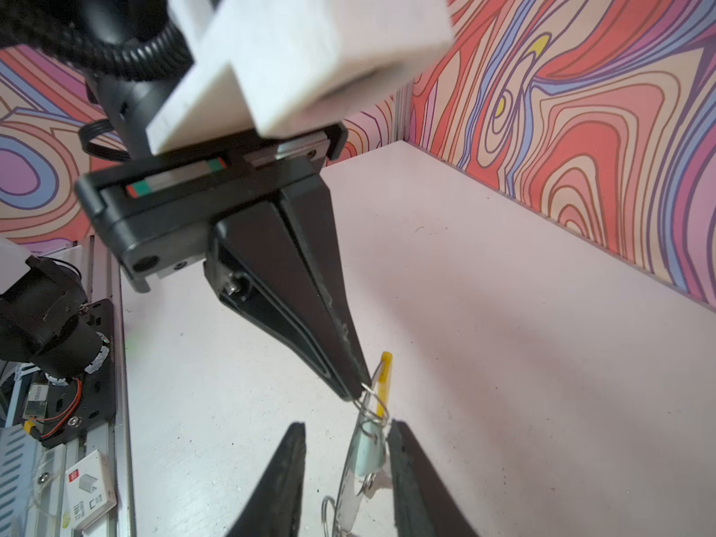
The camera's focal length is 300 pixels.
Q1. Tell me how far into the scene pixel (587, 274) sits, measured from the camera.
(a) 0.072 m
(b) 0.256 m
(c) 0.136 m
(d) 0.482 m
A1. d

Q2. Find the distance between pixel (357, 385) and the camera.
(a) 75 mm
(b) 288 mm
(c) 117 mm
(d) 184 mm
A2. c

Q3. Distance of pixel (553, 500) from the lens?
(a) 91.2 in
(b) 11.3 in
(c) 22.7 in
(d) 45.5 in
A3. b

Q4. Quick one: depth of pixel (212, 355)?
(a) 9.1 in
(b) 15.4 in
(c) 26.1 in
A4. b

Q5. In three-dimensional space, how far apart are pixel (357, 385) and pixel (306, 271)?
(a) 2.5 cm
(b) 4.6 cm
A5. b

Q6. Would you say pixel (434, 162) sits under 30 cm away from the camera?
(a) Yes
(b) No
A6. b

